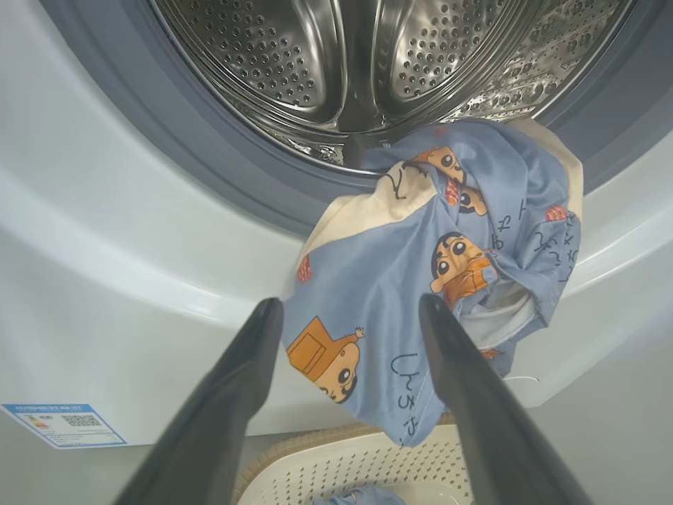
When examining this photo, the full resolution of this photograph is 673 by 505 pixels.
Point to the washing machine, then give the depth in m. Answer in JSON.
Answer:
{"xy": [54, 245], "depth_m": 0.174}

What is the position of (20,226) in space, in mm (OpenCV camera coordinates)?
(-146, -12, 163)

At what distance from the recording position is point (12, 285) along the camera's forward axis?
7.13 inches

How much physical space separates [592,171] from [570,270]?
0.066 m

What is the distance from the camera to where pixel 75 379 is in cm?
25.1

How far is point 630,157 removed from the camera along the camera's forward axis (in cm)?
19.4

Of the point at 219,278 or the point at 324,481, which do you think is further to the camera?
the point at 324,481

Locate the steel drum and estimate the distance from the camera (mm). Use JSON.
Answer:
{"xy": [333, 64], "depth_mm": 450}

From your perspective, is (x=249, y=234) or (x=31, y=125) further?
(x=249, y=234)

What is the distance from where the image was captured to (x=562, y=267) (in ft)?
0.611

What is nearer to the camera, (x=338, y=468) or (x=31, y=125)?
(x=31, y=125)

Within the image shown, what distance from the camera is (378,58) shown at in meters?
0.450

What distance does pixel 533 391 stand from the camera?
0.420 metres

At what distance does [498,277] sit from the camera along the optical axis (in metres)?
0.182

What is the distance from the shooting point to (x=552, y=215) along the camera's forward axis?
0.188m

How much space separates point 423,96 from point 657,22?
34.0 centimetres

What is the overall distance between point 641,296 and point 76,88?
16.14 inches

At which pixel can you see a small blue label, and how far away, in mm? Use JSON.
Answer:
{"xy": [64, 424], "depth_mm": 299}

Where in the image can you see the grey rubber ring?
[207, 161]

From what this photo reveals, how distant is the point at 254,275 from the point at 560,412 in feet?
1.617

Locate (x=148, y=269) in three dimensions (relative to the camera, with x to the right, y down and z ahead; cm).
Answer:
(-10.9, 1.0, 20.7)
